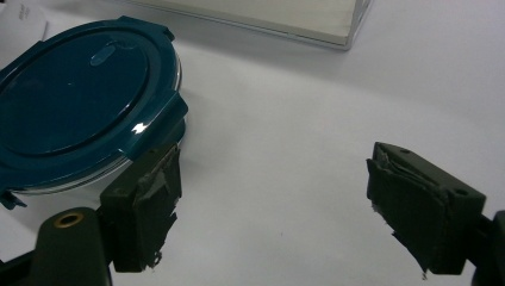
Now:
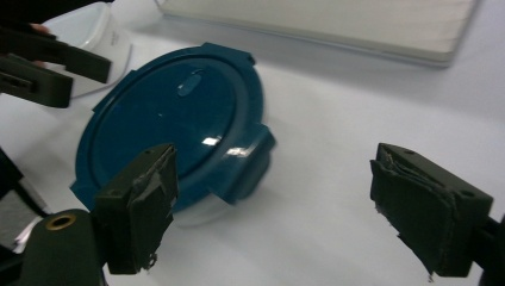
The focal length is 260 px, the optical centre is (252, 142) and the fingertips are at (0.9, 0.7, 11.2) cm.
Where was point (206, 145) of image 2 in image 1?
[116, 110]
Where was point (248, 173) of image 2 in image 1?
[160, 135]
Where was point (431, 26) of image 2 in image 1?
[334, 15]
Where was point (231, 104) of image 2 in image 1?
[144, 73]
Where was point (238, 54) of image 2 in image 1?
[155, 27]
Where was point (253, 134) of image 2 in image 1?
[163, 98]
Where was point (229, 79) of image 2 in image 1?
[143, 50]
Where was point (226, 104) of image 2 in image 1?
[139, 73]
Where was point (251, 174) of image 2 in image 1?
[164, 137]
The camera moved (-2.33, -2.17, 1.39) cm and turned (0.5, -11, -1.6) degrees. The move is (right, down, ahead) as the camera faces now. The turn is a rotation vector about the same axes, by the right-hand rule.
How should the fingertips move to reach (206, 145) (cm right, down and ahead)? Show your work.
In image 1: (116, 110)
Lens distortion: small
Without the rotation = (116, 110) rotated by (-0.5, 11, 1.6) degrees = (175, 112)
Disparity in y = 112 - 145 = -33 px
Pixels from centre = 112 - 142 = -30 px
Depth = (focal length · move down - pixels from centre · move ahead) / disparity = (260 · (-2.17) - (-30) · 1.39) / (-33) = (-564.2 - (-41.7)) / (-33) = -522.5 / (-33) = 15.8 cm
Right of the camera = (x - centre x) · depth / focal length = (206 - 252) · 15.8 / 260 = -2.8 cm
Down from the camera = (y - centre y) · depth / focal length = (145 - 142) · 15.8 / 260 = 0.2 cm
Offset = (right, down, depth) - fingertips = (-2.8, 0.2, 15.8) - (0.9, 0.7, 11.2) = (-3.7, -0.5, 4.6) cm
Between the fingers? no
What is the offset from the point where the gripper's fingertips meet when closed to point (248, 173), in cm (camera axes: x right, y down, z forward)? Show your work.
In image 1: (160, 135)
Lens distortion: small
Without the rotation = (160, 135) rotated by (-0.5, 11, 1.6) degrees = (213, 136)
Disparity in y = 136 - 173 = -37 px
Pixels from centre = 136 - 142 = -6 px
Depth = (focal length · move down - pixels from centre · move ahead) / disparity = (260 · (-2.17) - (-6) · 1.39) / (-37) = (-564.2 - (-8.34)) / (-37) = -555.86 / (-37) = 15.0 cm
Right of the camera = (x - centre x) · depth / focal length = (248 - 252) · 15.0 / 260 = -0.2 cm
Down from the camera = (y - centre y) · depth / focal length = (173 - 142) · 15.0 / 260 = 1.8 cm
Offset = (right, down, depth) - fingertips = (-0.2, 1.8, 15.0) - (0.9, 0.7, 11.2) = (-1.1, 1.1, 3.8) cm
Between the fingers? no
